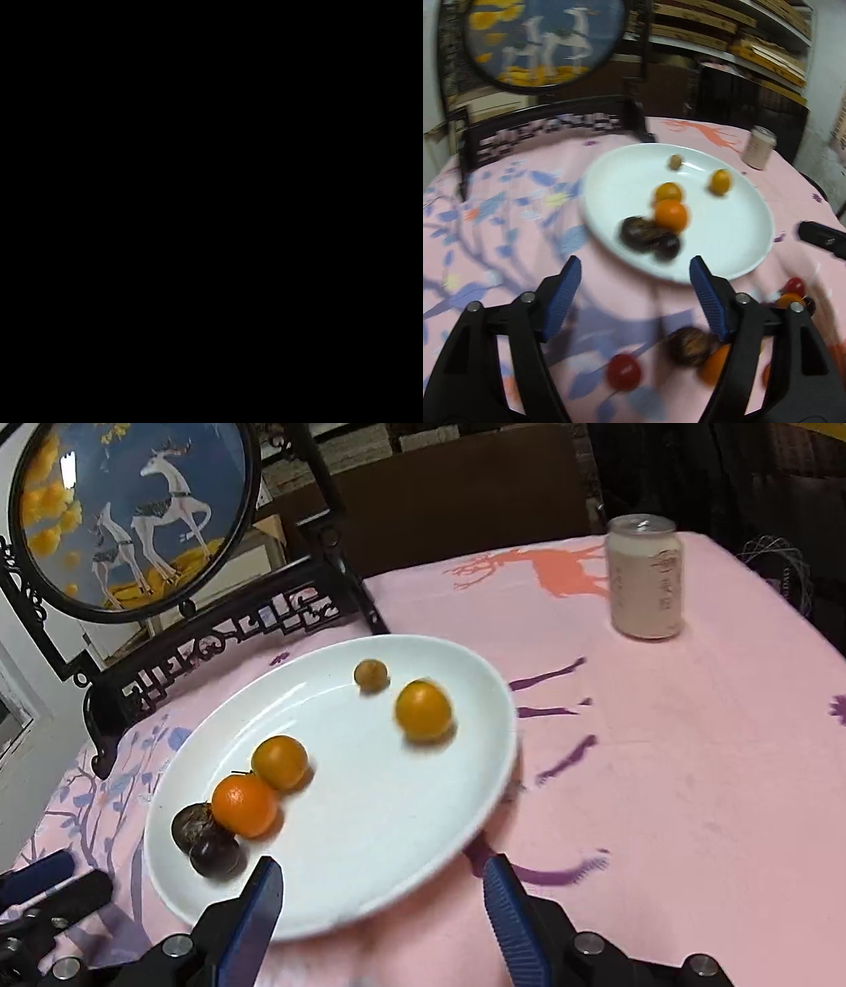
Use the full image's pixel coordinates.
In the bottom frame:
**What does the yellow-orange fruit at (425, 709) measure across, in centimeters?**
3.6 cm

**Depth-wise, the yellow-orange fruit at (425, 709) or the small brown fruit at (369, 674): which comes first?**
The yellow-orange fruit

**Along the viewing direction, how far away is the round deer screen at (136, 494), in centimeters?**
31.2 cm

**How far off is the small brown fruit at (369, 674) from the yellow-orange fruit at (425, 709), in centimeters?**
8.0 cm

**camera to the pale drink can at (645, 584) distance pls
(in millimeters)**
240 mm

